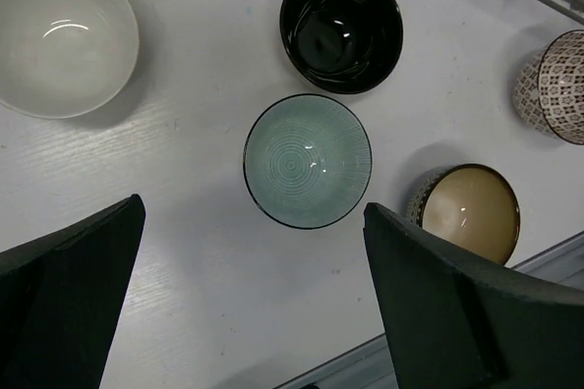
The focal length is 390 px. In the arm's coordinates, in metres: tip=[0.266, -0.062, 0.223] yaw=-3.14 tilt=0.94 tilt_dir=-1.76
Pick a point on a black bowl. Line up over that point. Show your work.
Black bowl: at (340, 13)
Where the gripper would land: (206, 189)
Gap right in the image ≈ 0.120 m
Gap up in the image ≈ 0.168 m
Image right, in the arm's axes = (cos(yaw), sin(yaw)) = (cos(-3.14), sin(-3.14)) = (-1.000, -0.002)
Image up, in the arm's axes = (-sin(yaw), cos(yaw)) = (0.002, -1.000)
Move = gap right · image right + gap up · image up = 0.120 · (-1.000, -0.002) + 0.168 · (0.002, -1.000) = (-0.120, -0.168) m
New position = tip + move = (0.266, -0.062) + (-0.120, -0.168) = (0.146, -0.230) m
Length of the move = √((-0.120)² + (-0.168)²) = 0.206 m
Lined up already (within 0.02 m)? 0.206 ≥ 0.02, so no
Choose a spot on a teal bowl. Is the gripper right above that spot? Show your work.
Teal bowl: at (307, 153)
Where the gripper would land: (206, 189)
Gap right in the image ≈ 0.090 m
Gap up in the image ≈ 0.034 m
Image right, in the arm's axes = (cos(yaw), sin(yaw)) = (cos(-3.14), sin(-3.14)) = (-1.000, -0.002)
Image up, in the arm's axes = (-sin(yaw), cos(yaw)) = (0.002, -1.000)
Move = gap right · image right + gap up · image up = 0.090 · (-1.000, -0.002) + 0.034 · (0.002, -1.000) = (-0.090, -0.034) m
New position = tip + move = (0.266, -0.062) + (-0.090, -0.034) = (0.176, -0.096) m
Length of the move = √((-0.090)² + (-0.034)²) = 0.096 m
Lined up (within 0.02 m)? 0.096 ≥ 0.02, so no
